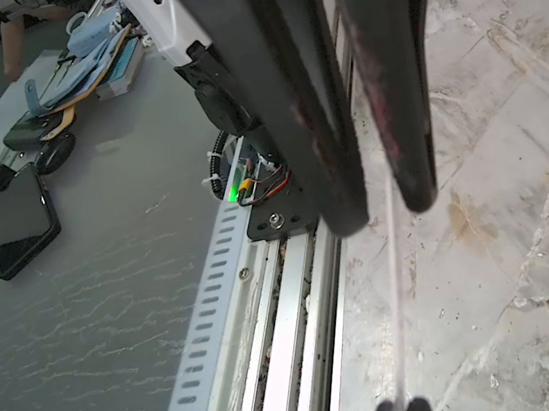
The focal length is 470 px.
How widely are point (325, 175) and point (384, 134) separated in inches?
0.47

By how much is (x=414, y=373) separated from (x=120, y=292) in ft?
1.043

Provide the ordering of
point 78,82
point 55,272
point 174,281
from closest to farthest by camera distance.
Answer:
point 174,281, point 55,272, point 78,82

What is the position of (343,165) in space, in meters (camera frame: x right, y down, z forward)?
(0.012, -0.006, 0.081)

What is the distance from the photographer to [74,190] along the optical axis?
679mm

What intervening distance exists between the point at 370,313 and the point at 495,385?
4.13 inches

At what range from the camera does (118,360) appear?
479 mm

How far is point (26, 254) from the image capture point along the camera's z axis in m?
0.636

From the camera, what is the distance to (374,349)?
343mm

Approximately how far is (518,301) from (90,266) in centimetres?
44.7

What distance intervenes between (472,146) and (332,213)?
0.338 m

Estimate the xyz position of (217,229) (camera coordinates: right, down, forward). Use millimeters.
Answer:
(-50, 20, 497)

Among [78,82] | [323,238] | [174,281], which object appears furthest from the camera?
[78,82]

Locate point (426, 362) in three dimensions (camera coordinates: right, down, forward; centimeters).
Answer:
(10.4, 10.1, 31.5)

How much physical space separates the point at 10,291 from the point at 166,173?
0.204 meters

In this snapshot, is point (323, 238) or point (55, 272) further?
point (55, 272)

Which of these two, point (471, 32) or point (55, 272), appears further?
point (55, 272)

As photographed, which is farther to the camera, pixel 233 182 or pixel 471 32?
pixel 233 182

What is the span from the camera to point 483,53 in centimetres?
42.1

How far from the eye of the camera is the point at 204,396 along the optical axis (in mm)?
406

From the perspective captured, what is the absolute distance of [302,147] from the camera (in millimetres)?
76

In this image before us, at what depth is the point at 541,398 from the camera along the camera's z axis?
26.2cm

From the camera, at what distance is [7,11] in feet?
4.144
